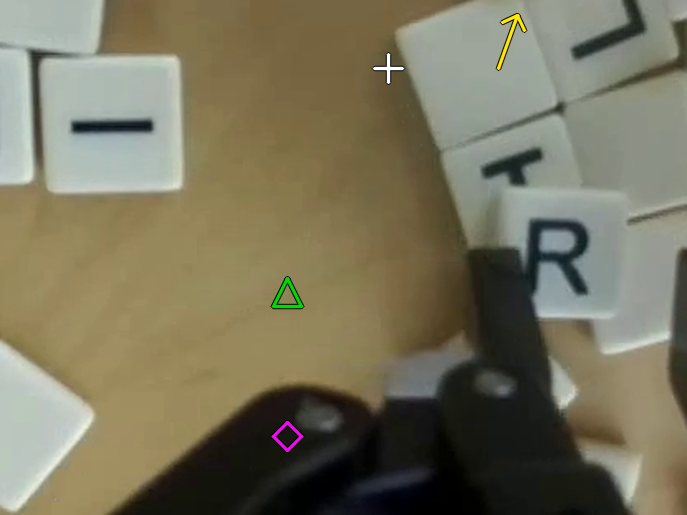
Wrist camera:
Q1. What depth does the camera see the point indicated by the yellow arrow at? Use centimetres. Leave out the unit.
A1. 17.1

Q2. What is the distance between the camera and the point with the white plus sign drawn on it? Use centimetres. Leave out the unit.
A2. 17.4

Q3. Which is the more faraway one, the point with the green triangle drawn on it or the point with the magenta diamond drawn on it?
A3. point with the green triangle drawn on it

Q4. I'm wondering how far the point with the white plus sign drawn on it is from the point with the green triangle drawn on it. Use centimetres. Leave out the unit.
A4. 3.6

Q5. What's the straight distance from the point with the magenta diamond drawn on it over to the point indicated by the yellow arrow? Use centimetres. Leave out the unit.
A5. 8.1

